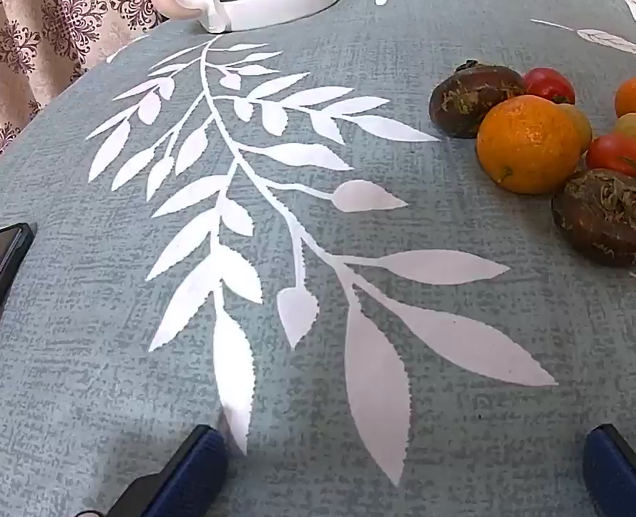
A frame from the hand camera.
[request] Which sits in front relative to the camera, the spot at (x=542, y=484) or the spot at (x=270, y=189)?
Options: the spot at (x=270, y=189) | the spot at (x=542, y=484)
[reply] the spot at (x=542, y=484)
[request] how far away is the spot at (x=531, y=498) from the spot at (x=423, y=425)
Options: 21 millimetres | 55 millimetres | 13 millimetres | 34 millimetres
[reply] 34 millimetres
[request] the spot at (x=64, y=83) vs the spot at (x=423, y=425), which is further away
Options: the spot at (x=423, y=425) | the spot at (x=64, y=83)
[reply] the spot at (x=64, y=83)
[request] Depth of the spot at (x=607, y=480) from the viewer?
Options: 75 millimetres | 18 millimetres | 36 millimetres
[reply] 75 millimetres
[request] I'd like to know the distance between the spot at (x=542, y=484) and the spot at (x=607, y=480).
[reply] 17 millimetres
